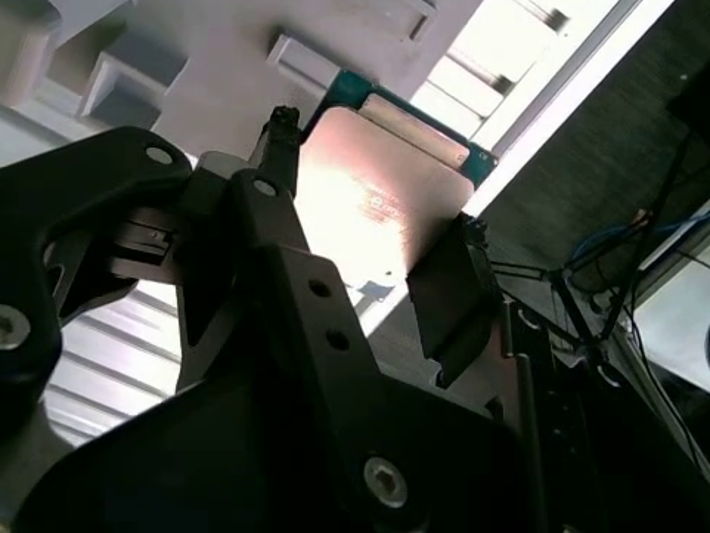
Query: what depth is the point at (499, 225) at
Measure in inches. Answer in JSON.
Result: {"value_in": 54.7}
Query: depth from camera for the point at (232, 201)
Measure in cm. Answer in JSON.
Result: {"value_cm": 10.3}
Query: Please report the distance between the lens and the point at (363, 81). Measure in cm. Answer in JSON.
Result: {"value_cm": 13.6}
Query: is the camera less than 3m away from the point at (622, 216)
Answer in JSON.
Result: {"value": true}
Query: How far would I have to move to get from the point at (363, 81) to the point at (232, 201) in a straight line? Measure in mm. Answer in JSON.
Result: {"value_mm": 51}
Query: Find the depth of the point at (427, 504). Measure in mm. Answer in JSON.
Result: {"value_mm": 65}
